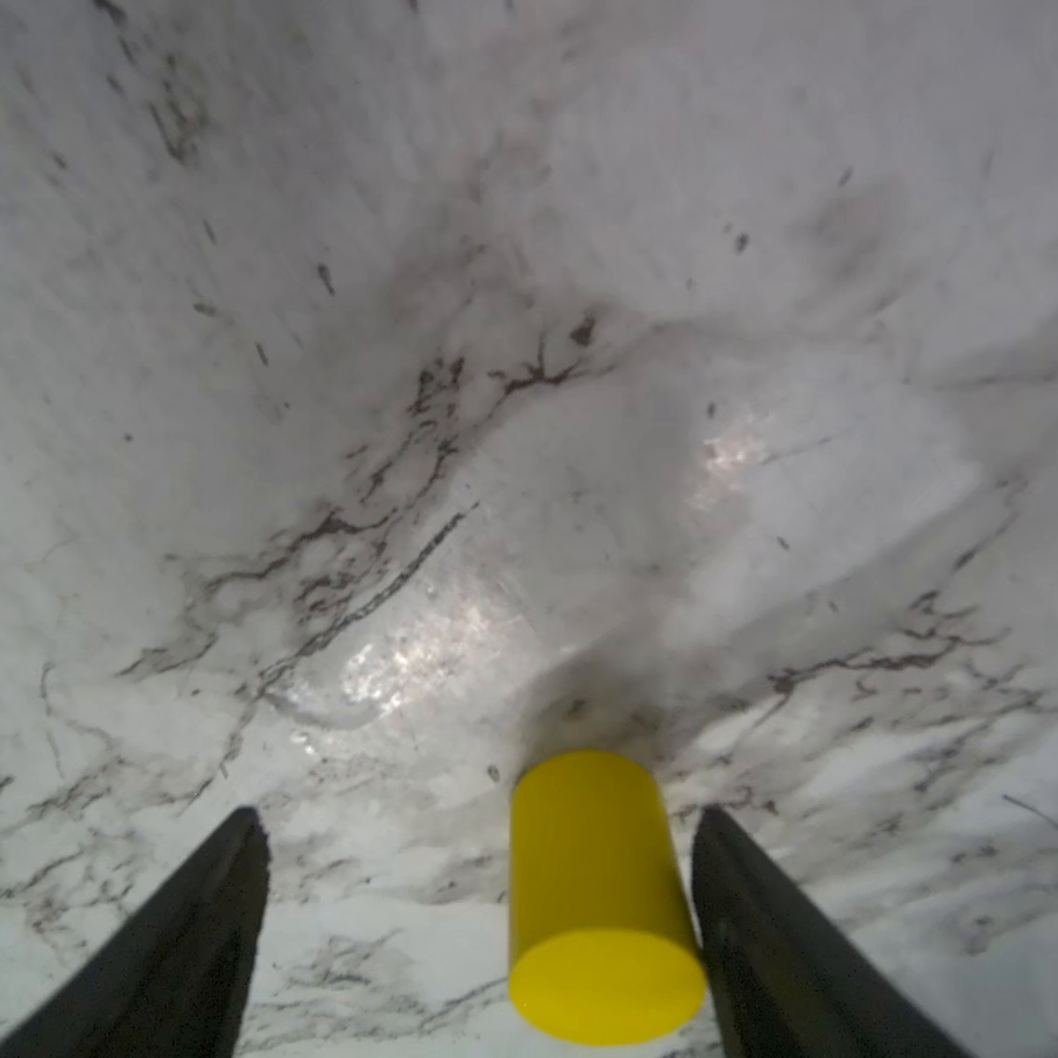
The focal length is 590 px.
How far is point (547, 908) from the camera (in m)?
0.09
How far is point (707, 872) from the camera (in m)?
0.09
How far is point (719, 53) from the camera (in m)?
0.07
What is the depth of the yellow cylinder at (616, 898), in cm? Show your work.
Actual size ~ 2.7 cm
Opposite edges: (510, 898), (684, 898)
Size in the image = 684 - 510 = 174 px
Depth = focal length * actual size / size in the image = 590 * 2.7 / 174 = 9.2 cm
